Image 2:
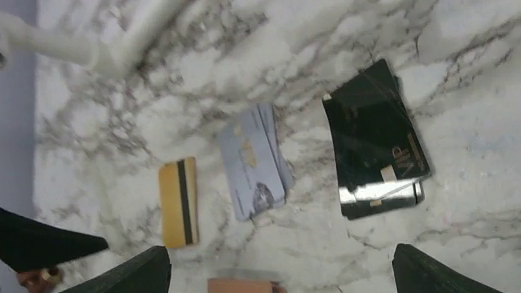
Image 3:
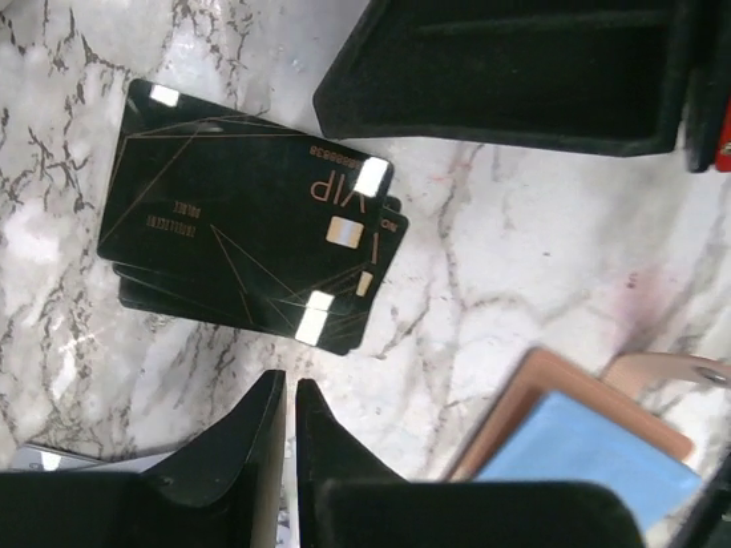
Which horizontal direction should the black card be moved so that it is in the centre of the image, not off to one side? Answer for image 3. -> Right.
